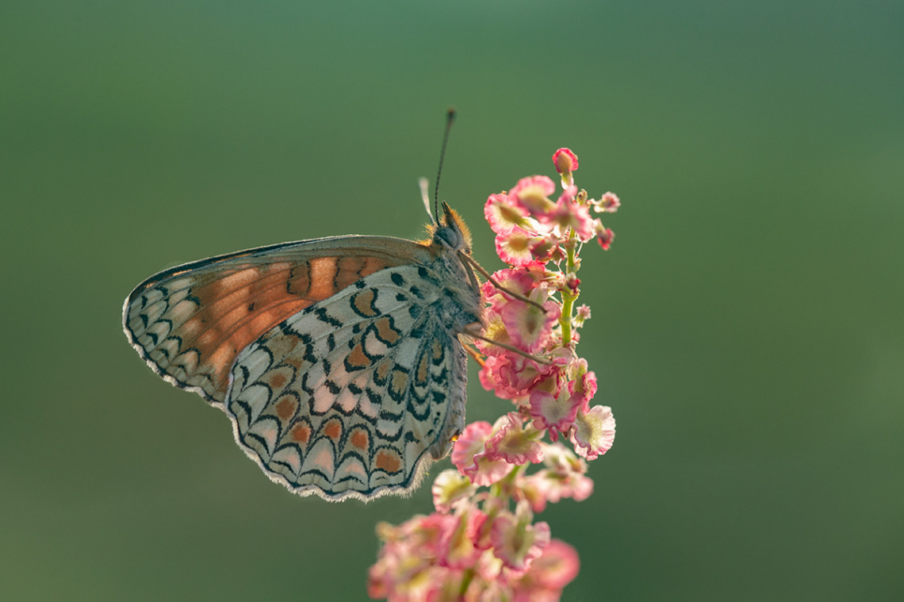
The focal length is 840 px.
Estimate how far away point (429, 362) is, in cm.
8.0
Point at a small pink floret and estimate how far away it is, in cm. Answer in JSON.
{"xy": [512, 442], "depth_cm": 6.2}
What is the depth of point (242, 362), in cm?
8.0
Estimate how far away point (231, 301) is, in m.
0.080
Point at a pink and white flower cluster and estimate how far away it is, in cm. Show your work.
Position in the image: (516, 441)
Endpoints: (473, 596), (574, 155)
Span in the image = sqrt((574 - 473)^2 + (596 - 155)^2) = 452 px
Actual span ≈ 3.4 cm
Distance from the camera = focal length * actual span / span in the image = 840 * 3.4 / 452 = 6.3 cm
